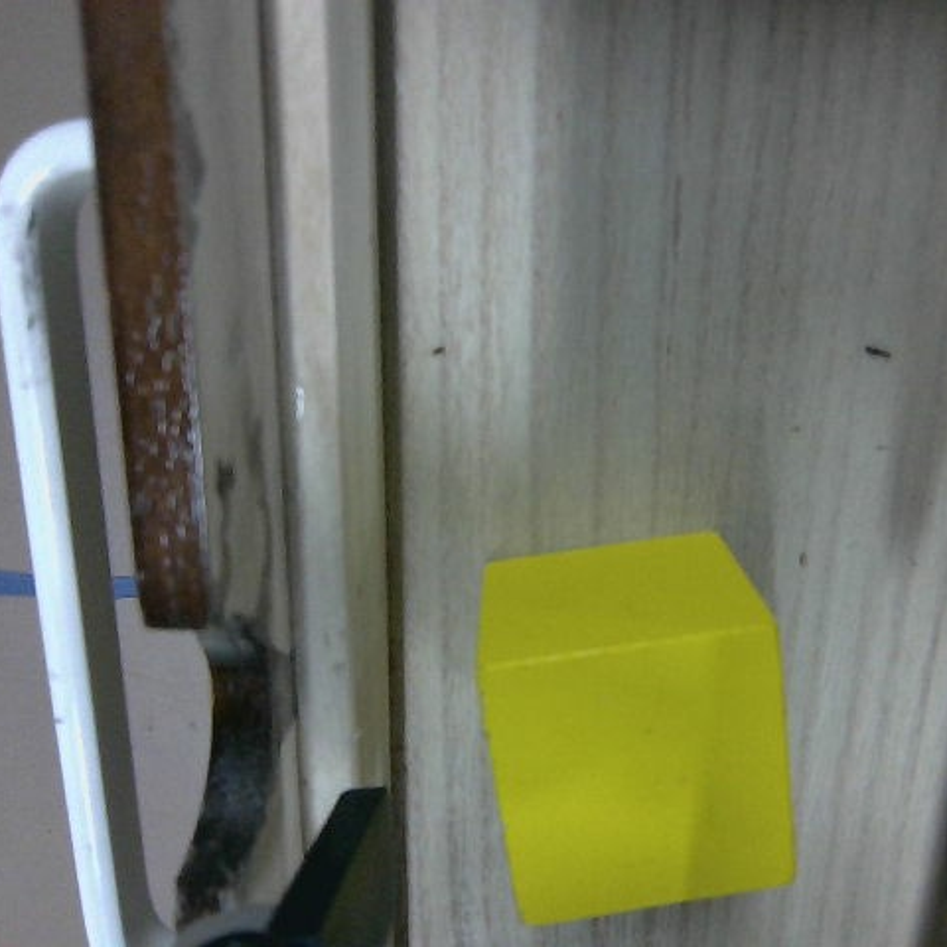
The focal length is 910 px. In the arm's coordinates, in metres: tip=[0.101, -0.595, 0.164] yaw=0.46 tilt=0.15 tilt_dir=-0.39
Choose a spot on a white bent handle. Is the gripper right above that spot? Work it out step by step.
White bent handle: at (46, 178)
Spot straight below the gripper: (664, 805)
Gap right in the image ≈ -0.091 m
Gap up in the image ≈ 0.107 m
Image right, in the arm's axes = (cos(yaw), sin(yaw)) = (cos(0.46), sin(0.46)) = (0.896, 0.444)
Image up, in the arm's axes = (-sin(yaw), cos(yaw)) = (-0.444, 0.896)
Move = gap right × image right + gap up × image up = -0.091 × (0.896, 0.444) + 0.107 × (-0.444, 0.896) = (-0.129, 0.055) m
Goal = tip + move = (0.101, -0.595) + (-0.129, 0.055) = (-0.028, -0.540) m
Length of the move = √((-0.129)² + 0.055²) = 0.140 m
Lined up (within 0.02 m)? 0.140 ≥ 0.02, so no
